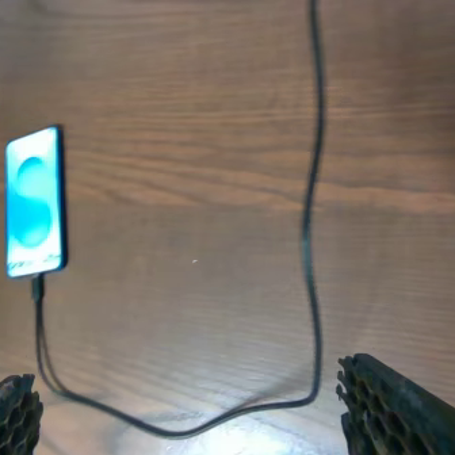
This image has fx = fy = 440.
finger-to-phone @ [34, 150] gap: 43 centimetres.
